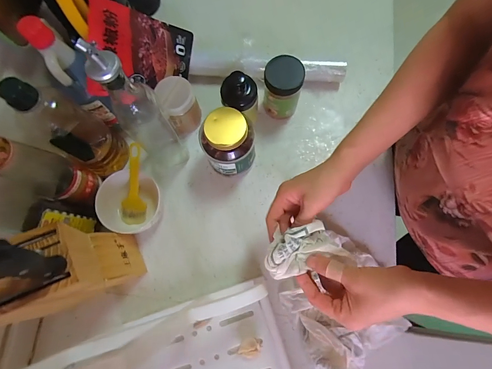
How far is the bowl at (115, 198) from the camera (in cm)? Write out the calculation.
Edge pixels: (127, 166), (127, 234)
Physical size ≈ 11.6 cm
Apparent size = 234 − 166 = 68 px
Focal length ≈ 280 px
Distance from the camera = focal length × physical size ÷ apparent size = 280 × 11.6 ÷ 68 = 47.8 cm
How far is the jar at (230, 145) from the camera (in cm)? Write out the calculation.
Edge pixels: (226, 106), (226, 175)
Physical size ≈ 11.3 cm
Apparent size = 175 − 106 = 69 px
Distance from the camera = focal length × physical size ÷ apparent size = 280 × 11.3 ÷ 69 = 45.9 cm
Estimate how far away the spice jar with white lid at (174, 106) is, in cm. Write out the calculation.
Edge pixels: (165, 77), (191, 133)
Physical size ≈ 10.8 cm
Apparent size = √((191 − 165)² + (133 − 77)²) = 62 px
Distance from the camera = focal length × physical size ÷ apparent size = 280 × 10.8 ÷ 62 = 48.8 cm
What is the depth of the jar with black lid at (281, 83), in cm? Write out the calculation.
Edge pixels: (285, 54), (283, 119)
Physical size ≈ 11.3 cm
Apparent size = √((285 − 283)² + (119 − 54)²) = 65 px
Distance from the camera = focal length × physical size ÷ apparent size = 280 × 11.3 ÷ 65 = 48.7 cm
